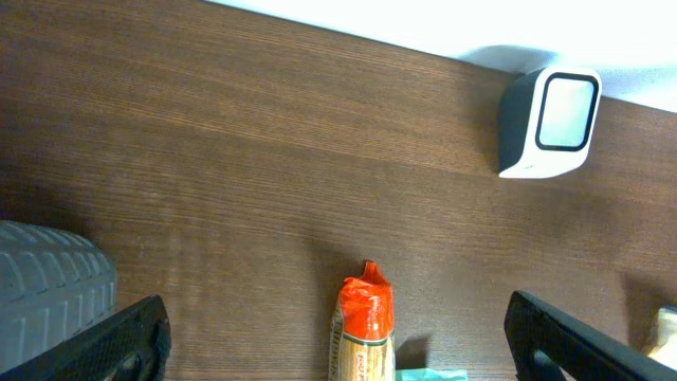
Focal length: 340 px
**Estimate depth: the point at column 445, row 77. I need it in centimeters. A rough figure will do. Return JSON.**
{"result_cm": 45}

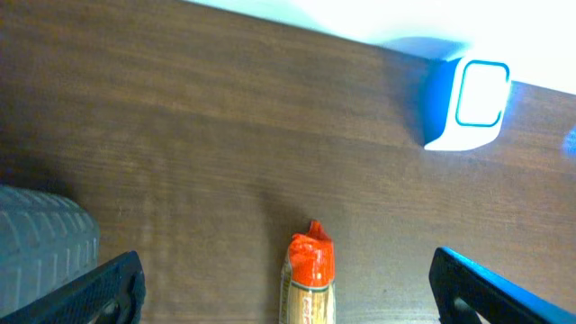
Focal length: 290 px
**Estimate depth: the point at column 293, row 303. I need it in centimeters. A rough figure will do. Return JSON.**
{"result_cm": 34}

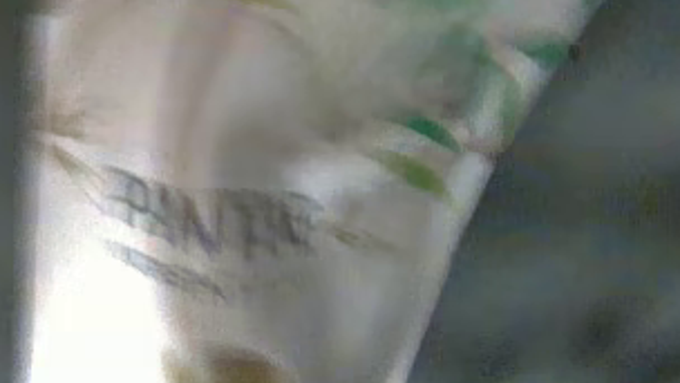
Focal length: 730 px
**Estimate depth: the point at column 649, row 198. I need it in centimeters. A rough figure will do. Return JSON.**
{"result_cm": 11}

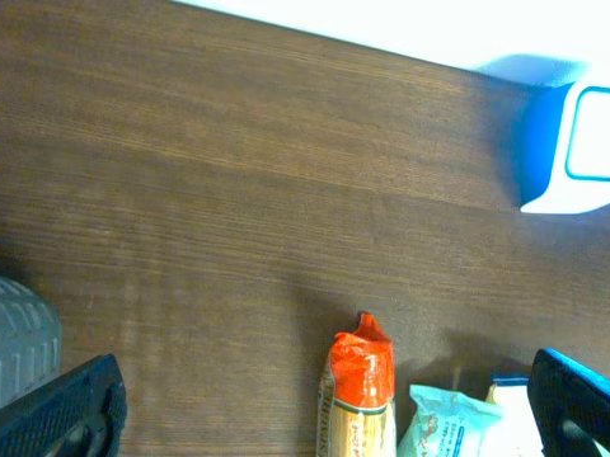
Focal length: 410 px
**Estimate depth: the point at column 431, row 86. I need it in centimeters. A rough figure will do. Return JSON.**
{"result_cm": 44}

